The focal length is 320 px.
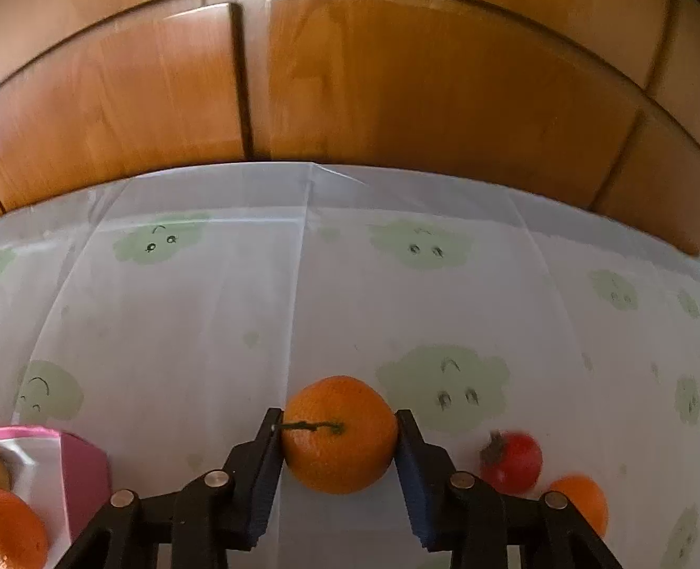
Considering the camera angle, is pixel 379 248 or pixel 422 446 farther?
pixel 379 248

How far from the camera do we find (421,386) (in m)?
0.137

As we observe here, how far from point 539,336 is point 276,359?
145 millimetres

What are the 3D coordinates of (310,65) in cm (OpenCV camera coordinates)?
(-2.8, -17.5, 21.1)

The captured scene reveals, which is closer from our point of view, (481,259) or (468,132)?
(481,259)

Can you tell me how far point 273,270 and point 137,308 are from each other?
79 millimetres

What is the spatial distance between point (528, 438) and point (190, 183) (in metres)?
0.270

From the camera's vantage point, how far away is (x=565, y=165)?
0.881 feet

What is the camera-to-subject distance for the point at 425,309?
165 millimetres

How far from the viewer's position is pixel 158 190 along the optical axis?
8.59 inches

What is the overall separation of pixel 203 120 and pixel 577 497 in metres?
0.347

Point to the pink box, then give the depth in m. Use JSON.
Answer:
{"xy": [82, 470], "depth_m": 0.070}

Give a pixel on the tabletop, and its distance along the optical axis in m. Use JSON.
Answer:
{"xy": [182, 333], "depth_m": 0.140}

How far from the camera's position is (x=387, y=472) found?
11.1cm

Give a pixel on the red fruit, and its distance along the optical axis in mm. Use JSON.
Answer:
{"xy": [510, 463], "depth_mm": 98}

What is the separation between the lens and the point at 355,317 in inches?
6.18

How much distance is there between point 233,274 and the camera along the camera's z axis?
16.6 centimetres

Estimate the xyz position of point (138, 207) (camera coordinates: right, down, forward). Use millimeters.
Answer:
(-158, -65, 203)

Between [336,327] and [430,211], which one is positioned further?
[430,211]

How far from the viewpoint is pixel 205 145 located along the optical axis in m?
0.253
